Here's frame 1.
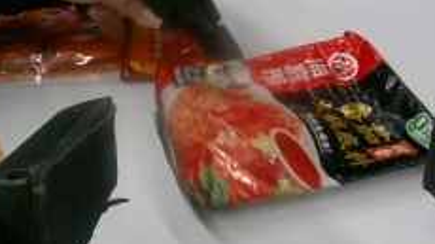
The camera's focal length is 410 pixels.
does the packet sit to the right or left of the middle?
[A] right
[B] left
A
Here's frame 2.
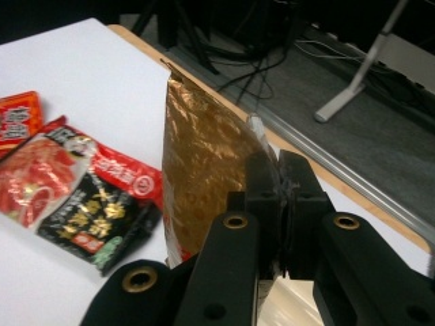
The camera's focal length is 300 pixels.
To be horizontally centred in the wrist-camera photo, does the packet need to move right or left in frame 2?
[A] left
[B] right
B
